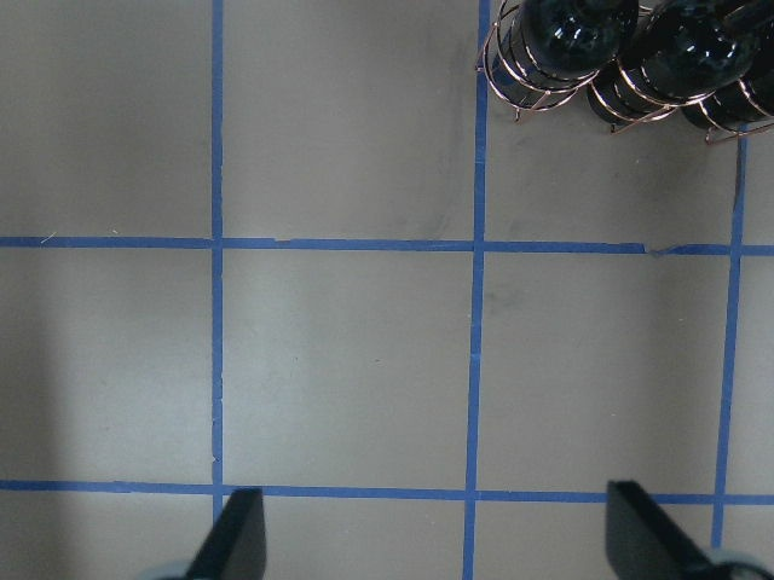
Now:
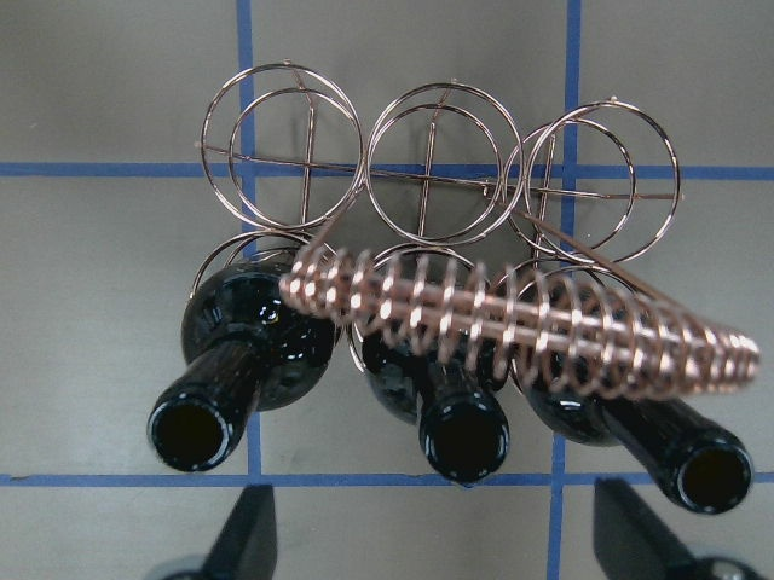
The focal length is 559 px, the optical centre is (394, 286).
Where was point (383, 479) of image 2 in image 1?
[588, 246]
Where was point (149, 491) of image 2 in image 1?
[390, 254]
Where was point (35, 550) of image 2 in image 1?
[290, 306]
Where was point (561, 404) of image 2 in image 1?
out of view
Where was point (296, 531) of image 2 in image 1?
[512, 291]
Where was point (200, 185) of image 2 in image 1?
out of view
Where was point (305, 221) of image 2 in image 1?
hidden
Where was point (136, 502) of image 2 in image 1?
[378, 263]
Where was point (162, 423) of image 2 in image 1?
out of view
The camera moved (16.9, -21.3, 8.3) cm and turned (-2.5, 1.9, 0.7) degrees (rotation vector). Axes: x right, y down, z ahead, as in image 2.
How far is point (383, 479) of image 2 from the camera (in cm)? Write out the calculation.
Match in image 1: (588, 246)
Lens distortion: small
Corrected for the turn = (588, 246) rotated by (2.5, -1.9, -0.7) degrees = (568, 220)
Parallax in y = 220 - 479 = -259 px
Pixels from centre = 220 - 286 = -66 px
Depth = (focal length * move down - pixels from centre * move ahead) / parallax = (559 * (-21.3) - (-66) * 8.3) / (-259) = (-11906.7 - (-547.8)) / (-259) = -11358.9 / (-259) = 43.9 cm
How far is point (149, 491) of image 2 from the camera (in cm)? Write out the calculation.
Match in image 1: (390, 254)
Lens distortion: small
Corrected for the turn = (390, 254) rotated by (2.5, -1.9, -0.7) degrees = (371, 230)
Parallax in y = 230 - 491 = -261 px
Pixels from centre = 230 - 286 = -56 px
Depth = (focal length * move down - pixels from centre * move ahead) / parallax = (559 * (-21.3) - (-56) * 8.3) / (-261) = (-11906.7 - (-464.8)) / (-261) = -11441.9 / (-261) = 43.8 cm
